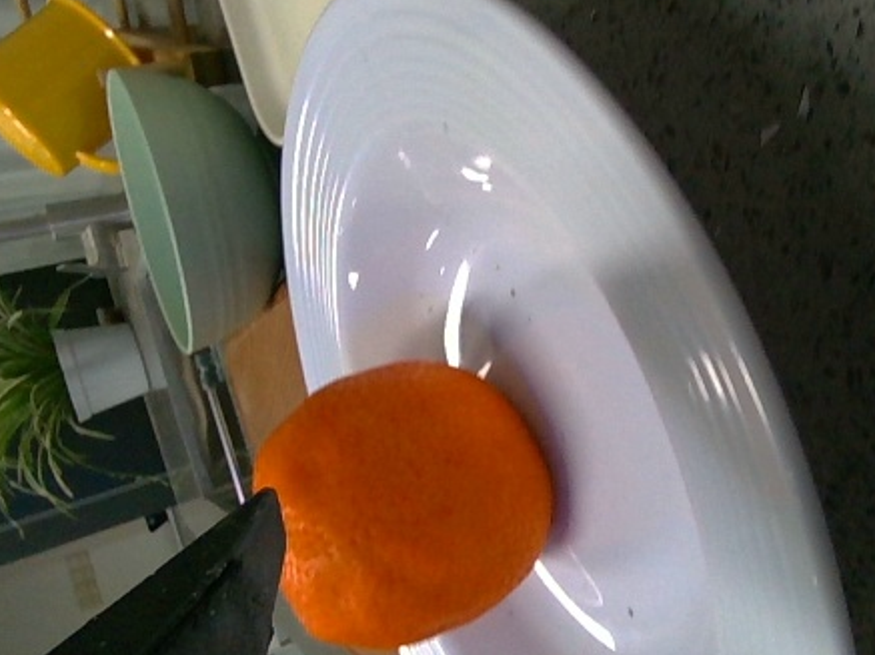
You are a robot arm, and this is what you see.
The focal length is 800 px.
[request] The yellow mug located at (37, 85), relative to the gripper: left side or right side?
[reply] Left, as far as I can tell.
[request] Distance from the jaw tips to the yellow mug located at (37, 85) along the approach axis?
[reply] Still 339 millimeters.
